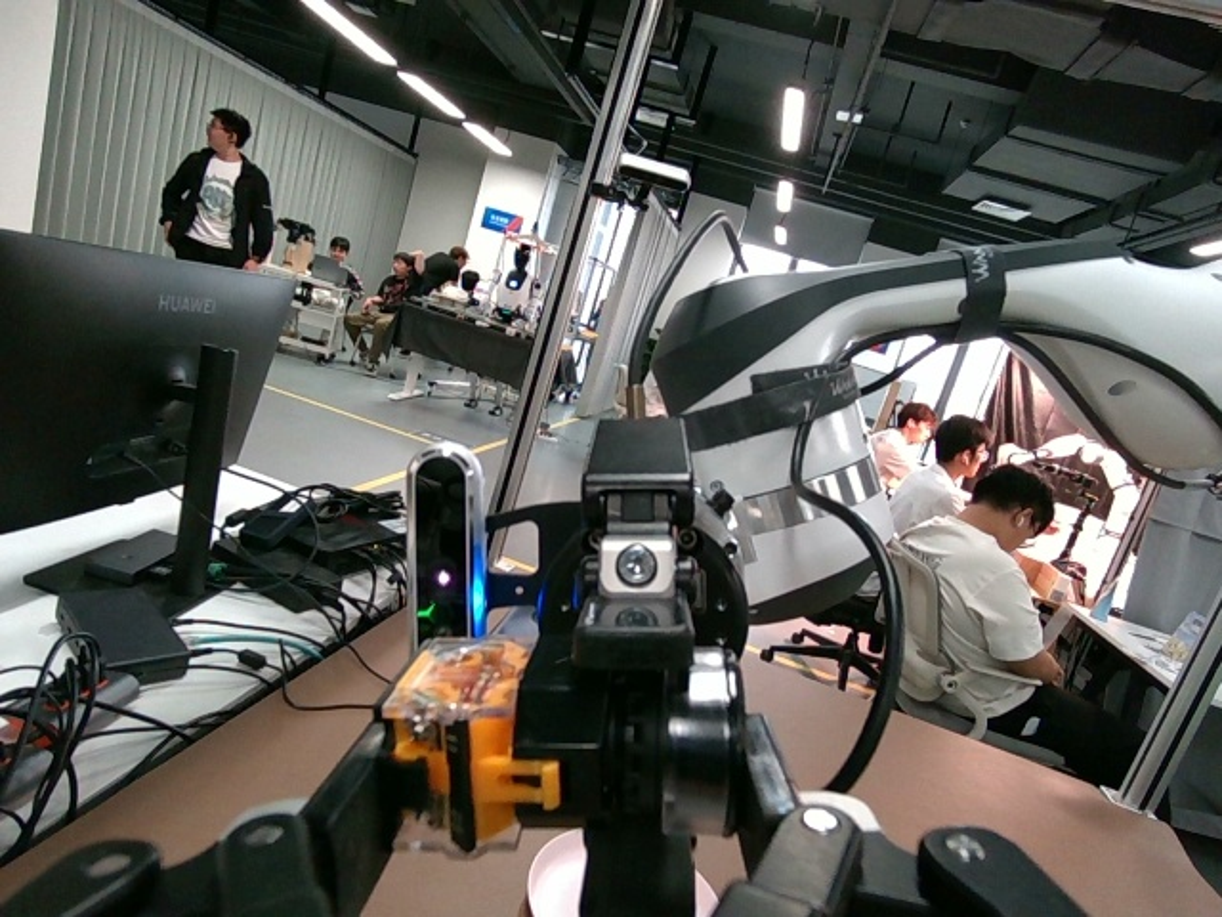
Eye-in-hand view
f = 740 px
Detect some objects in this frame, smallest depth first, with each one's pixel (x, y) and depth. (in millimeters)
white plate: [554, 879]; 674 mm
black box: [132, 635]; 804 mm
black computer monitor: [128, 377]; 848 mm
black box: [335, 545]; 1127 mm
white office chair: [928, 673]; 2203 mm

